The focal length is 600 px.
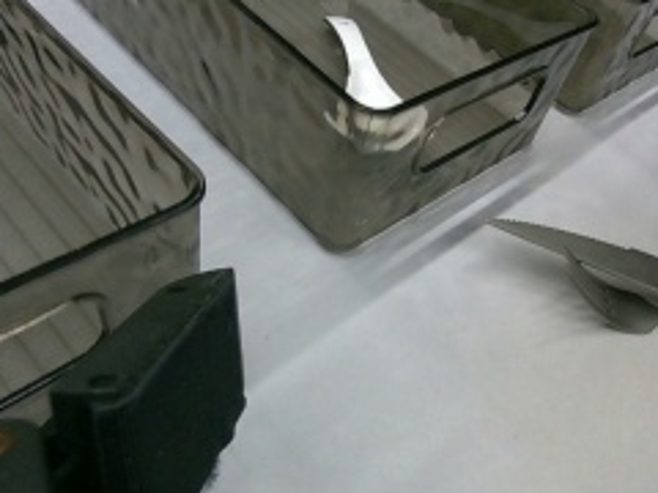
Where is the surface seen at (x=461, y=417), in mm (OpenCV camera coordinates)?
(49, 63, 213)

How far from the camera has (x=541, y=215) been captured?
0.29 m

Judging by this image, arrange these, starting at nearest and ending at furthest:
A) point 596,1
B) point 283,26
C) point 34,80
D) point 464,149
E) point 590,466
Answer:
point 590,466
point 34,80
point 464,149
point 596,1
point 283,26

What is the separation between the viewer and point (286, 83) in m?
0.22

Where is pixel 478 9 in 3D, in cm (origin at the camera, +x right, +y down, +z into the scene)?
(8.1, -12.8, 31.5)

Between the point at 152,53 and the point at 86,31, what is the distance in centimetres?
5.2

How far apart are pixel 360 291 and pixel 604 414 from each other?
0.11 m

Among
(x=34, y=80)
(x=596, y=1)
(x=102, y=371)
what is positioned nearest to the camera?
(x=102, y=371)

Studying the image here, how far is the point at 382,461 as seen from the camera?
7.86 inches

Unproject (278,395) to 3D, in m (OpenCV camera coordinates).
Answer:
(-0.017, 0.052, 0.211)

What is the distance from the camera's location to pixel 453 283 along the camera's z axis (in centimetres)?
25.3

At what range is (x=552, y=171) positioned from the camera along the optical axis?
1.022ft

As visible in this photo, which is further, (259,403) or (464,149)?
(464,149)

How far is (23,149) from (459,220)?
18.9 centimetres

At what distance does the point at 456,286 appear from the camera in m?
0.25

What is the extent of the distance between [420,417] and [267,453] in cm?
5.5

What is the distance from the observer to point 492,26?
12.33 inches

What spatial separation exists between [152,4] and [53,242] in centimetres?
11.4

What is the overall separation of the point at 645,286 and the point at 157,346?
23.4cm

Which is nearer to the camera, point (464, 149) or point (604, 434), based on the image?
point (604, 434)

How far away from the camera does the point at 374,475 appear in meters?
0.20

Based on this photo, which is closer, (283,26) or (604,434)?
(604,434)

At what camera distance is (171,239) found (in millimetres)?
164
